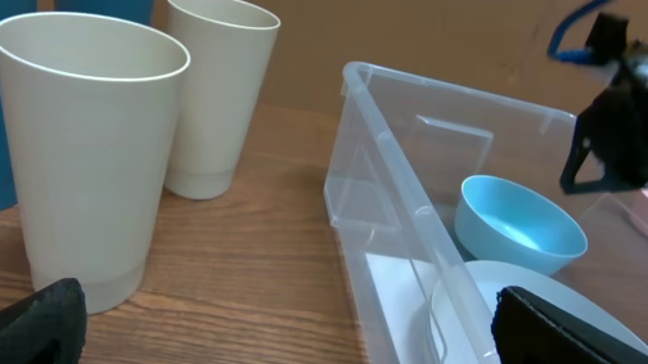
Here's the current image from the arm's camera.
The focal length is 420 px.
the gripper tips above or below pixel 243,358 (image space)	Above
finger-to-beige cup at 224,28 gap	24 cm
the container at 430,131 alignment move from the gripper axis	Right by 14 cm / down by 10 cm
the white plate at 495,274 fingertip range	30 cm
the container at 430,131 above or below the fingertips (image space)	Above
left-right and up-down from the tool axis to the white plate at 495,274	Right by 16 cm / down by 16 cm
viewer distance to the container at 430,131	44 cm
